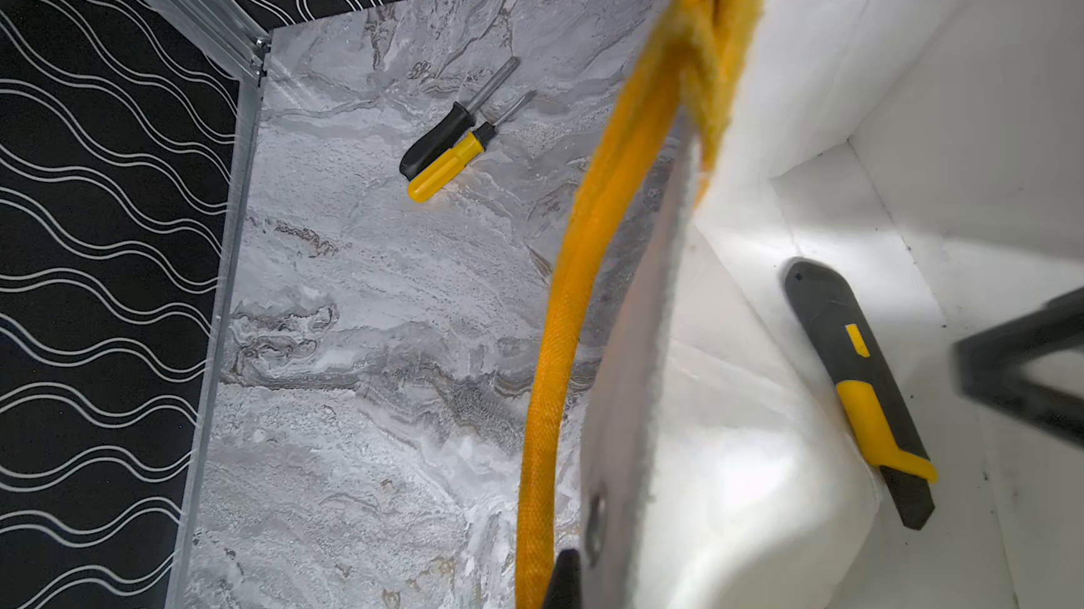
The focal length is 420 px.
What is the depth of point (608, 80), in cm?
36.8
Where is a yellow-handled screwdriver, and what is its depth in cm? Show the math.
Pixel: (439, 173)
Opposite edges: (410, 197), (535, 91)
Size in the image = sqrt((535 - 410)^2 + (197 - 91)^2) = 164 px
Physical size: about 14.0 cm
Depth = focal length * physical size / size in the image = 420 * 14.0 / 164 = 35.9 cm
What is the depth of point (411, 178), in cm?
36.7
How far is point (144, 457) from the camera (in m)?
0.352
